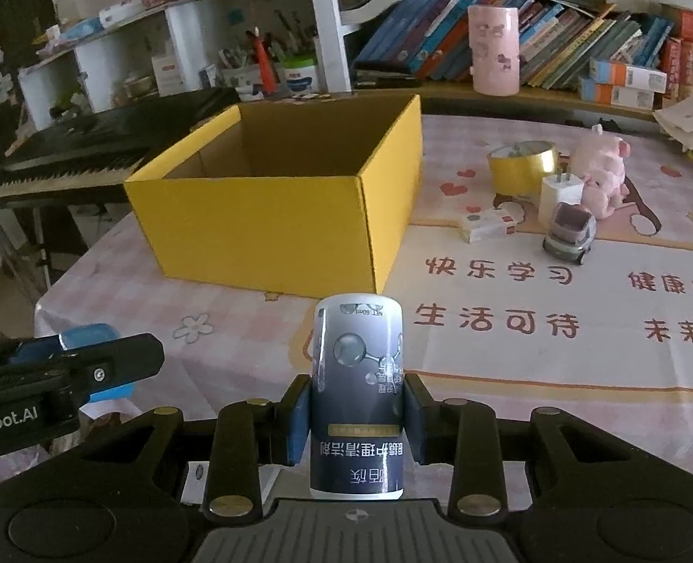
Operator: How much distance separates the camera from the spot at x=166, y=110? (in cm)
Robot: It's 82.2 centimeters away.
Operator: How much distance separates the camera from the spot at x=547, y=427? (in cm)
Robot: It's 7.6 centimeters away.
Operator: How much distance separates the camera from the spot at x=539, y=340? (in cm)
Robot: It's 29.6 centimeters away.
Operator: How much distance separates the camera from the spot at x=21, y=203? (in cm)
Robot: It's 81.6 centimeters away.
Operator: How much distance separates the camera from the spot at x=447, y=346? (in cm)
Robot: It's 30.6 centimeters away.
